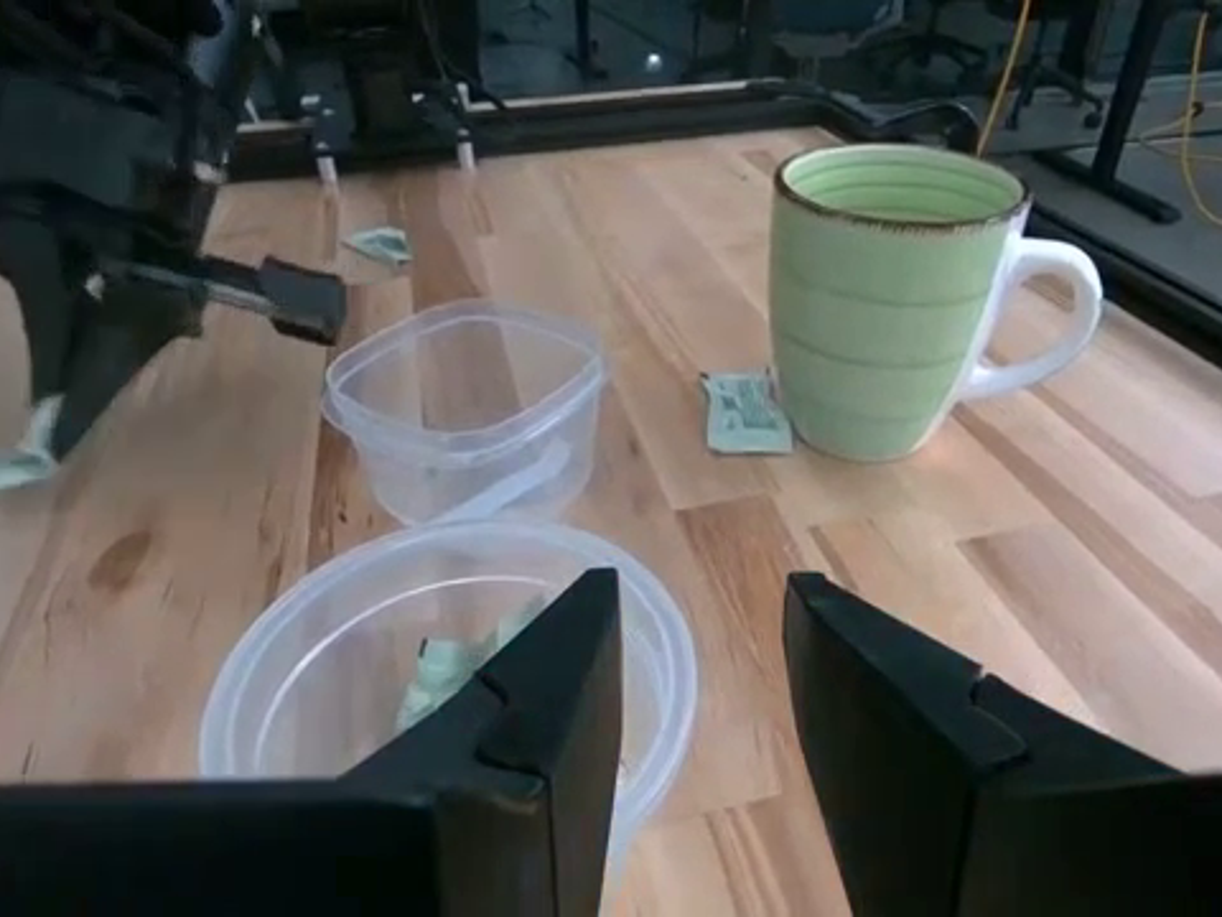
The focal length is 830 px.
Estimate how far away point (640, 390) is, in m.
0.376
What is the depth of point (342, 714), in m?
0.210
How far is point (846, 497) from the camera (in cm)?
31.0
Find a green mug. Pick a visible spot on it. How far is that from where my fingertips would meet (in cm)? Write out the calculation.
Where the fingertips would meet: pixel (715, 602), depth ≈ 10.9 cm
Green mug: pixel (902, 253), depth ≈ 26.2 cm
Forward = object depth - fingertip depth = 26.2 - 10.9 = 15.3 cm
Right of the fingertips ≈ 7.4 cm
Down from the fingertips ≈ -8.5 cm
Total distance = √(forward² + right² + down²) = √(15.3² + 7.4² + (-8.5)²) = 19.0 cm
